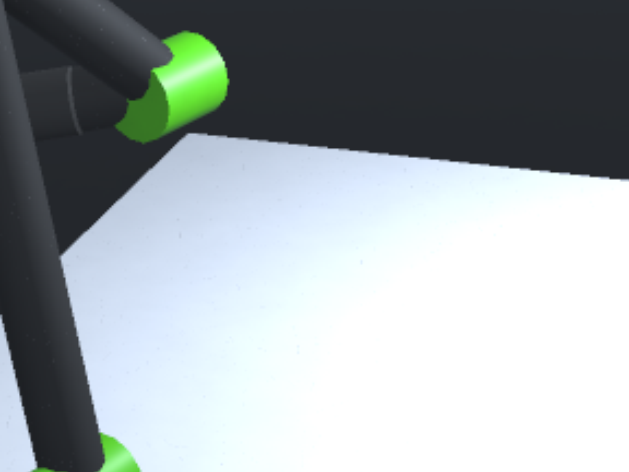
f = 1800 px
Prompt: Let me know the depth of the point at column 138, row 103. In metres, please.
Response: 1.40

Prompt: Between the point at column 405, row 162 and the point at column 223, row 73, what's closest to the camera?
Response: point at column 223, row 73

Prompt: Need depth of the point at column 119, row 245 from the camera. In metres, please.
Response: 2.03

